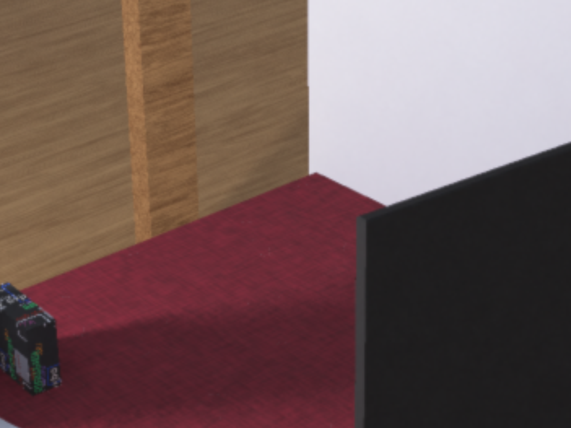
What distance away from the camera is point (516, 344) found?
95.1 cm

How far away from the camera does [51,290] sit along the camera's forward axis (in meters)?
1.683

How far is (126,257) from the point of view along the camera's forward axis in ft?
5.713

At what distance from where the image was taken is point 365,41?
1780 mm

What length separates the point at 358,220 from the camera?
849 millimetres

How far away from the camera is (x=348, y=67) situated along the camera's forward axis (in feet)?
5.950

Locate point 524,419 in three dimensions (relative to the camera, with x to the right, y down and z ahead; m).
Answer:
(0.139, 0.119, 0.981)

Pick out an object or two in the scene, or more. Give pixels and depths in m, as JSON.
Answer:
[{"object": "box", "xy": [20, 339], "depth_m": 1.496}]

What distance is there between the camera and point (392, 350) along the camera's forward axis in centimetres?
89.2

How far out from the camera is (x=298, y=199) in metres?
1.856

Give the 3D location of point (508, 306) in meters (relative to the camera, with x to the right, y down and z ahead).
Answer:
(0.123, 0.051, 0.934)
